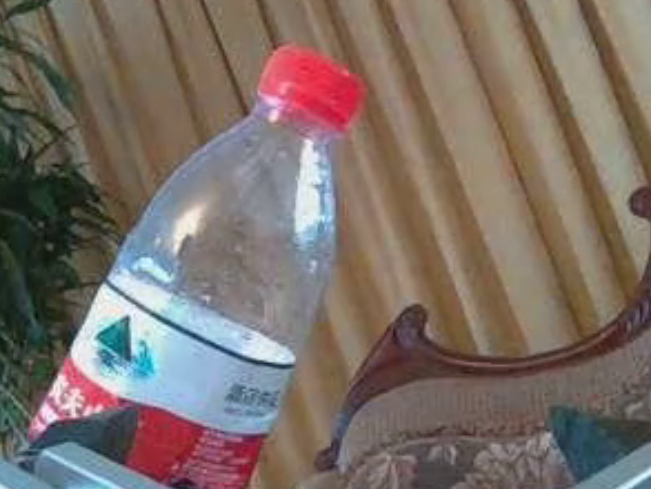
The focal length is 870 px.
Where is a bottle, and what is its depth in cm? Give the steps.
Position in the image: (203, 314)
Endpoints: (134, 227), (316, 306)
Apparent size = sqrt((316 - 134)^2 + (306 - 227)^2) = 198 px
Physical size ≈ 6.0 cm
Depth = focal length * physical size / apparent size = 870 * 6.0 / 198 = 26.4 cm
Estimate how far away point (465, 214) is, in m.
2.425
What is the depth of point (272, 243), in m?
0.256
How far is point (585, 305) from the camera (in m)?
2.320
